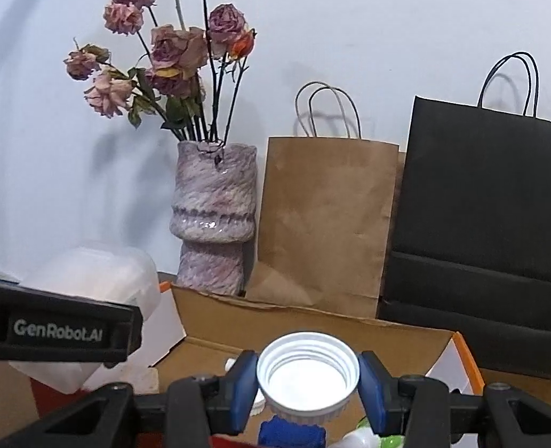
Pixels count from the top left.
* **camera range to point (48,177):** 912 mm
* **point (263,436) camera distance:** 270 mm
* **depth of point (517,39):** 486 mm
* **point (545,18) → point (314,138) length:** 435 mm
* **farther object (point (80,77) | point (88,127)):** point (88,127)
